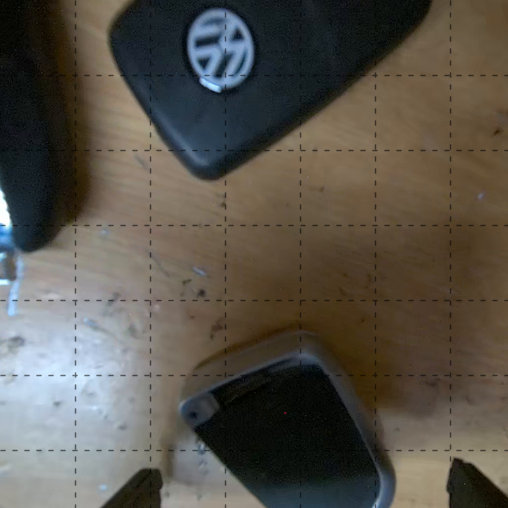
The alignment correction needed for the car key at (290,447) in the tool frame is 3mm left and 11mm up.
